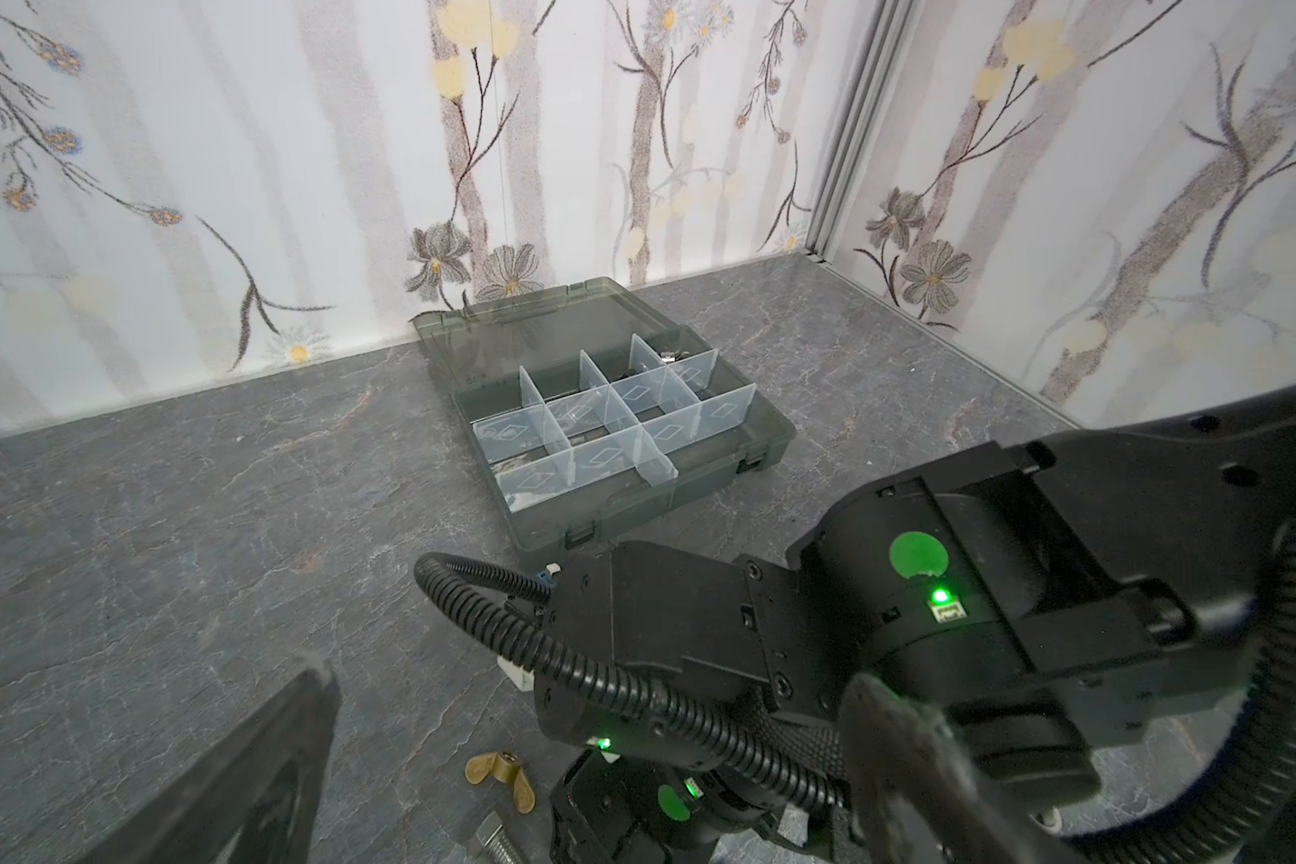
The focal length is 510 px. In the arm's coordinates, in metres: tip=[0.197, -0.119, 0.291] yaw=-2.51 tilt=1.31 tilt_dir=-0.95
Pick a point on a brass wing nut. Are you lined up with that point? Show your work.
Brass wing nut: at (496, 764)
Where the gripper would land if lowered straight down: below the image
Gap right in the image ≈ -0.037 m
Gap up in the image ≈ 0.064 m
Image right, in the arm's axes = (cos(yaw), sin(yaw)) = (cos(-2.51), sin(-2.51)) = (-0.807, -0.590)
Image up, in the arm's axes = (-sin(yaw), cos(yaw)) = (0.590, -0.807)
Move = gap right × image right + gap up × image up = -0.037 × (-0.807, -0.590) + 0.064 × (0.590, -0.807) = (0.068, -0.030) m
Target = tip + move = (0.197, -0.119) + (0.068, -0.030) = (0.265, -0.149) m
Distance to move = √(0.068² + (-0.030)²) = 0.074 m
Lined up (within 0.02 m)? 0.074 ≥ 0.02, so no
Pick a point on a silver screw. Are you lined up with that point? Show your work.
Silver screw: at (486, 834)
Where the gripper would land if lowered straight down: below the image
Gap right in the image ≈ -0.040 m
Gap up in the image ≈ 0.032 m
Image right, in the arm's axes = (cos(yaw), sin(yaw)) = (cos(-2.51), sin(-2.51)) = (-0.807, -0.590)
Image up, in the arm's axes = (-sin(yaw), cos(yaw)) = (0.590, -0.807)
Move = gap right × image right + gap up × image up = -0.040 × (-0.807, -0.590) + 0.032 × (0.590, -0.807) = (0.051, -0.002) m
Target = tip + move = (0.197, -0.119) + (0.051, -0.002) = (0.248, -0.121) m
Distance to move = √(0.051² + (-0.002)²) = 0.051 m
Lined up (within 0.02 m)? 0.051 ≥ 0.02, so no
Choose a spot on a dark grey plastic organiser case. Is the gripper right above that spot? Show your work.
Dark grey plastic organiser case: at (612, 418)
Where the gripper would land if lowered straight down: below the image
Gap right in the image ≈ 0.049 m
Gap up in the image ≈ 0.353 m
Image right, in the arm's axes = (cos(yaw), sin(yaw)) = (cos(-2.51), sin(-2.51)) = (-0.807, -0.590)
Image up, in the arm's axes = (-sin(yaw), cos(yaw)) = (0.590, -0.807)
Move = gap right × image right + gap up × image up = 0.049 × (-0.807, -0.590) + 0.353 × (0.590, -0.807) = (0.169, -0.314) m
Target = tip + move = (0.197, -0.119) + (0.169, -0.314) = (0.366, -0.433) m
Distance to move = √(0.169² + (-0.314)²) = 0.357 m
Lined up (within 0.02 m)? 0.357 ≥ 0.02, so no
